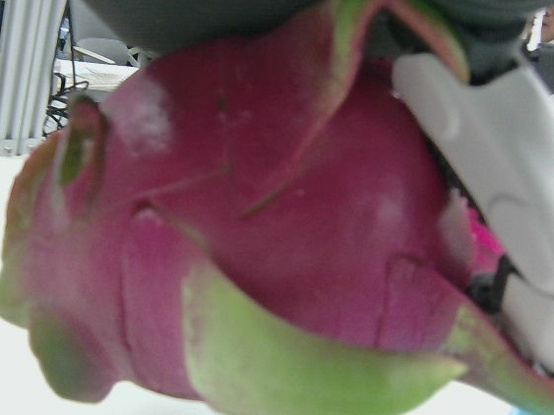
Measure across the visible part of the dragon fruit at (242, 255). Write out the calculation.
True size ≈ 10.0 cm
Edge pixels: (13, 322), (455, 194)
Size in pixels = √((455 - 13)² + (322 - 194)²) = 460 px
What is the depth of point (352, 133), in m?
0.085
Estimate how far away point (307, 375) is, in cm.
7.9
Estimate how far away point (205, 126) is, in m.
0.085
